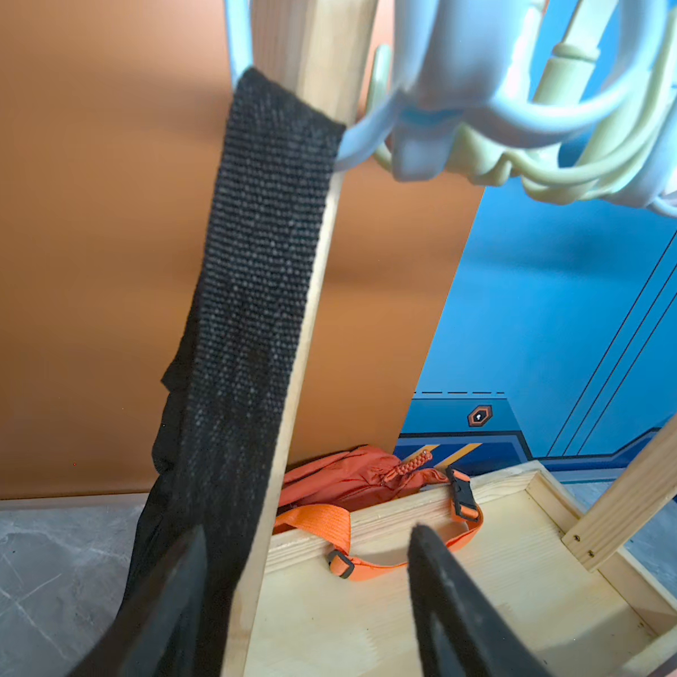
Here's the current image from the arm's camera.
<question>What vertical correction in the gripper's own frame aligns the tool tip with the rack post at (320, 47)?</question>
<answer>Up 4.0 in.</answer>
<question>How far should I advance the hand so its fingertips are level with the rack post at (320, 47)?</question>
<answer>Roughly 1.4 in.</answer>
